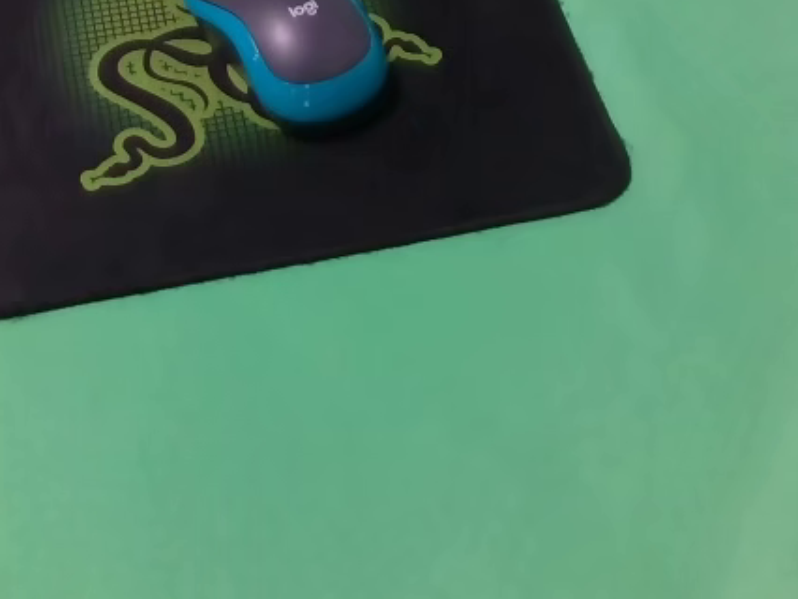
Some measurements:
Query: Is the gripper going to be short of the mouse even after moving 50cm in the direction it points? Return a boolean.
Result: False
